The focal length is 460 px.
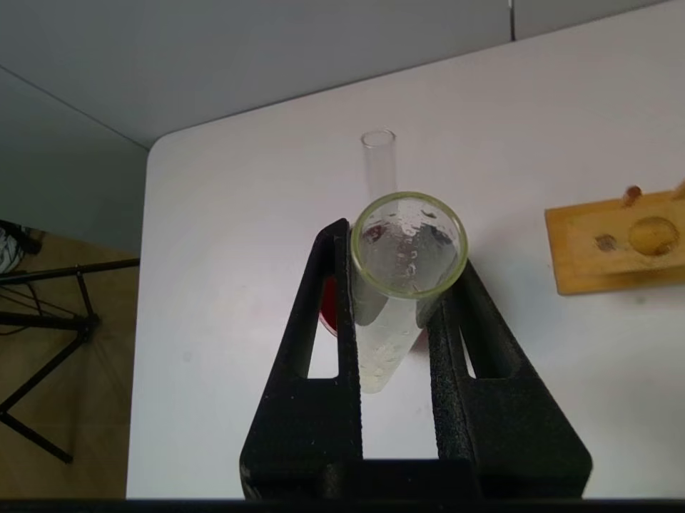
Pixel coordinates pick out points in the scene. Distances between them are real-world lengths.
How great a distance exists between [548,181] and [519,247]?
0.058m

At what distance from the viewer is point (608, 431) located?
30.9 cm

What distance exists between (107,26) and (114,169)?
0.288 meters

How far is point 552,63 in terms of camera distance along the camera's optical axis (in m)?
0.380

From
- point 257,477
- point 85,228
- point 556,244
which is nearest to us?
point 257,477

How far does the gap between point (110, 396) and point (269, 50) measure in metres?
1.354

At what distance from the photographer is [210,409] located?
420mm

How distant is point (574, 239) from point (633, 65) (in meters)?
0.195

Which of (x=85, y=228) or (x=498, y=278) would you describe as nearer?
(x=498, y=278)

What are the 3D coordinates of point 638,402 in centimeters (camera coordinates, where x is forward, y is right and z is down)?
(30.7, 20.0, 9.8)

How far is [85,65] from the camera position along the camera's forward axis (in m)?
0.393

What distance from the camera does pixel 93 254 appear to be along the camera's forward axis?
160.7cm

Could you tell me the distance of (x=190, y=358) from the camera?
0.440 metres

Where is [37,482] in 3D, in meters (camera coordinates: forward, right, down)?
(1.437, -0.955, 0.707)

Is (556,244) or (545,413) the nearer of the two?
(545,413)

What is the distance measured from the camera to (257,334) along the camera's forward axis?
0.420m

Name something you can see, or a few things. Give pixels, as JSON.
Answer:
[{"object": "emptied tube", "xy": [402, 284]}]

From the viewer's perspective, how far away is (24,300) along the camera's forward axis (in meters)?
1.633
